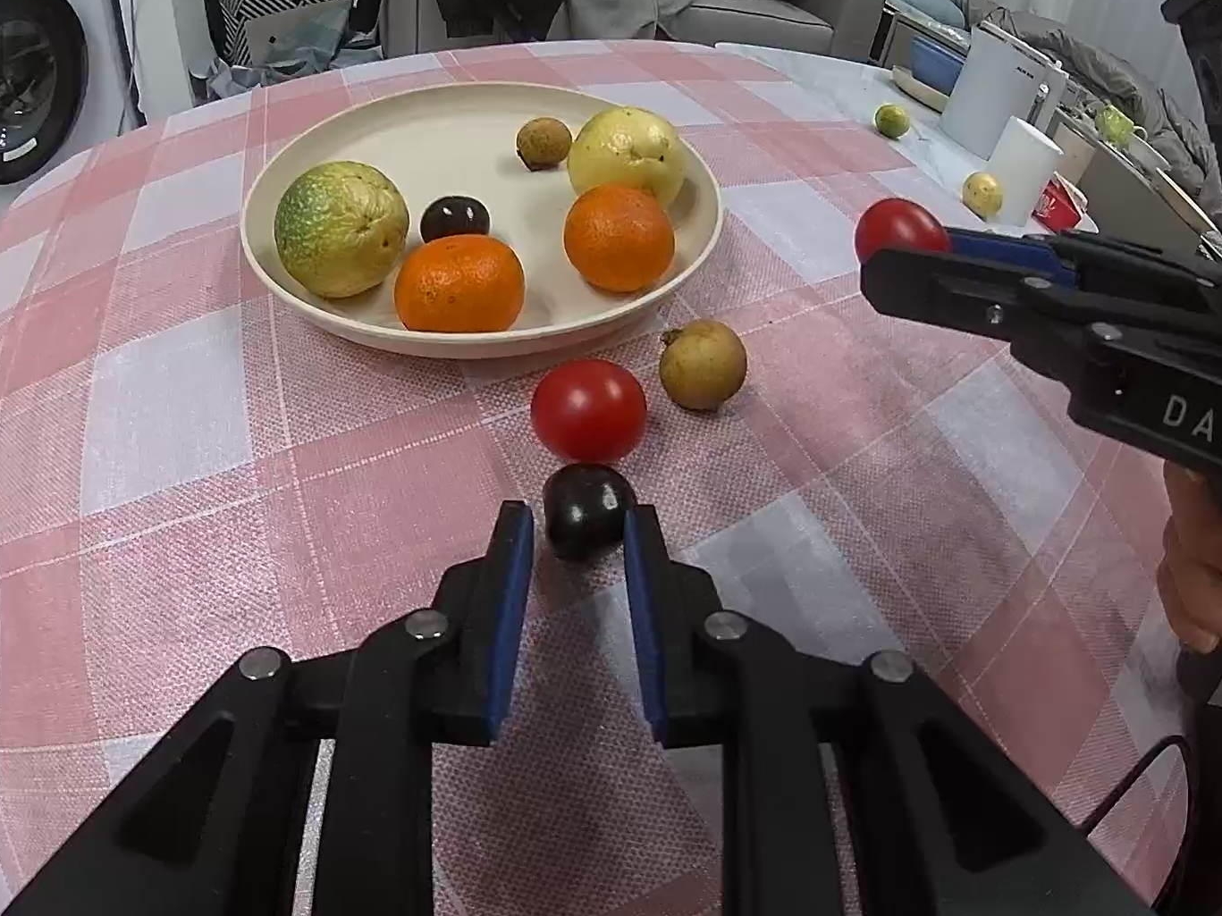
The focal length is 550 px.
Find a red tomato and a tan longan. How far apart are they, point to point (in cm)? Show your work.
Red tomato: at (589, 409), depth ≈ 13.8 cm
Tan longan: at (703, 365), depth ≈ 15.6 cm
Difference in the image plane ≈ 3.5 cm
Depth difference = 15.6 - 13.8 = 1.8 cm
Total distance = √(difference in the image plane² + depth difference²) = √(3.5² + 1.8²) = 3.9 cm
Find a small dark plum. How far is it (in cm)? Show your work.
Pixel: (587, 510)
Edge pixels: (586, 465), (595, 555)
Span in pixels = √((595 - 586)² + (555 - 465)²) = 90 px
True span ≈ 2.2 cm
Distance from the camera = focal length × true span / span in pixels = 550 × 2.2 / 90 = 13.4 cm
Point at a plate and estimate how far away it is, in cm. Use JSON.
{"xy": [382, 139], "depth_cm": 24.6}
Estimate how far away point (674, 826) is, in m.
0.09
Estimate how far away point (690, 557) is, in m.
0.14
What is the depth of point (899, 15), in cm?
92.3
